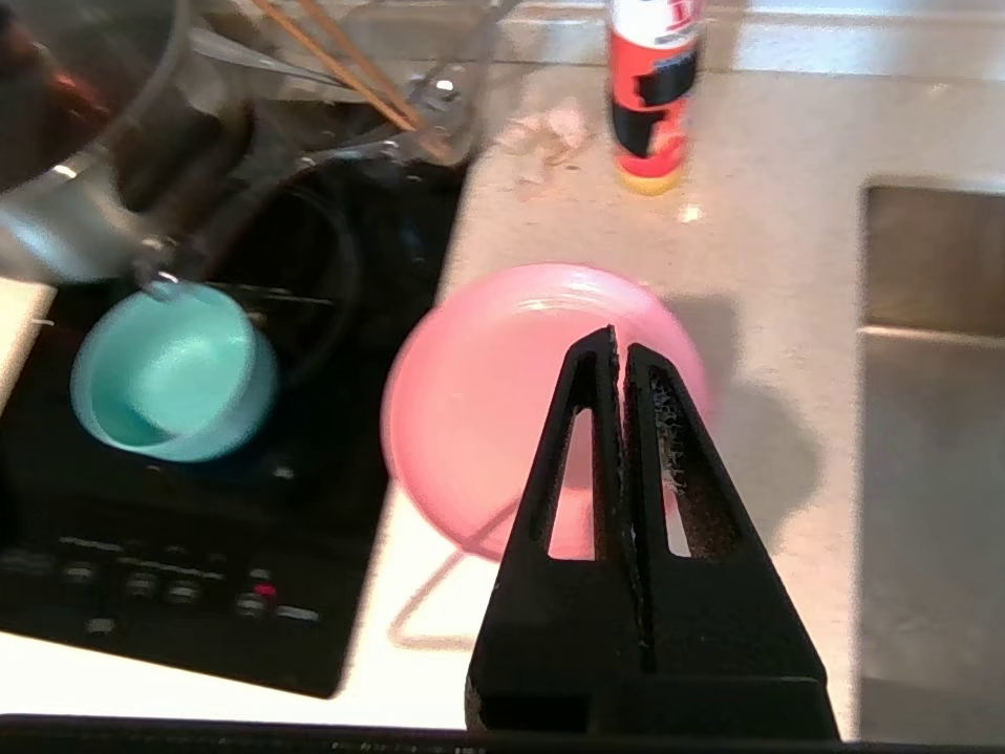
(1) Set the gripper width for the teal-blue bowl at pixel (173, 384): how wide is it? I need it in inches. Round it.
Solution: Approximately 5 in.
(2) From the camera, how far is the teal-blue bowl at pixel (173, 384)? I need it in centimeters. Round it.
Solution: Approximately 47 cm.
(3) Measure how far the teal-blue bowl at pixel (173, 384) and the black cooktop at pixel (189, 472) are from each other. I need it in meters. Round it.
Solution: Approximately 0.06 m.
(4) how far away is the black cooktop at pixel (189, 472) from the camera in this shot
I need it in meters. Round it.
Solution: Approximately 0.46 m.
